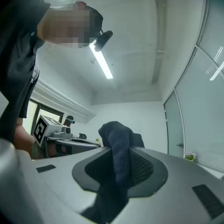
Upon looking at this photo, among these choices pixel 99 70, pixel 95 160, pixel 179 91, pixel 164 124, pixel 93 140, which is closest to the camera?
pixel 95 160

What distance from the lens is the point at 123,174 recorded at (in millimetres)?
81

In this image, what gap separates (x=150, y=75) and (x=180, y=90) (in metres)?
1.426

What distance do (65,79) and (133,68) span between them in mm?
2413

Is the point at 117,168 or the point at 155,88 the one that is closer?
the point at 117,168

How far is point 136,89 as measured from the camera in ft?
9.021

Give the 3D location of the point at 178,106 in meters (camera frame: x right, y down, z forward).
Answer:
(1.500, -0.132, 1.123)

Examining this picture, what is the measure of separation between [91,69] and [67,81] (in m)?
0.976

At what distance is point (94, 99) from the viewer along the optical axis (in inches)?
135.74

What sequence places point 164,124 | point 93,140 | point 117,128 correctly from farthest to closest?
point 93,140 > point 164,124 > point 117,128

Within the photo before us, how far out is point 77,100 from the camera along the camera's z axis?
2.576m

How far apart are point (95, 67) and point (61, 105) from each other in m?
1.760

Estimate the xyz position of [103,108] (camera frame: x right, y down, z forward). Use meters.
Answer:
(-0.367, -0.128, 2.987)

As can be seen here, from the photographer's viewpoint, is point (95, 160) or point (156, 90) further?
point (156, 90)

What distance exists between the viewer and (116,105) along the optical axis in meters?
2.803

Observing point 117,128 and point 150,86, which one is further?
point 150,86

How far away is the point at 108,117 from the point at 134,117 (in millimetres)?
1021

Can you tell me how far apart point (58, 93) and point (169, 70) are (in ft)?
10.036

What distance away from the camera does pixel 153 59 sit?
4.947 ft

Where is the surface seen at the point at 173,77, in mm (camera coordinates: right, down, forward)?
(1455, -854, 1128)

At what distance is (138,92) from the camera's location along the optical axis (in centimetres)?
264.5

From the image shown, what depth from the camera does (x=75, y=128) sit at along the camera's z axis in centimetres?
260.3

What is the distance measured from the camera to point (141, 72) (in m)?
2.249
